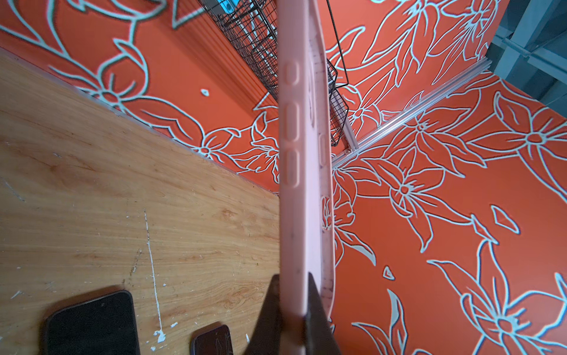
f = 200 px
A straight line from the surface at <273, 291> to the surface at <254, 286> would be 44 cm long.
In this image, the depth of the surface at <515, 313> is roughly 52 cm.
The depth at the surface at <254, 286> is 46 cm.
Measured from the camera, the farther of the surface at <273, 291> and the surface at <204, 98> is the surface at <204, 98>.
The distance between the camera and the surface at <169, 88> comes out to 42 cm.
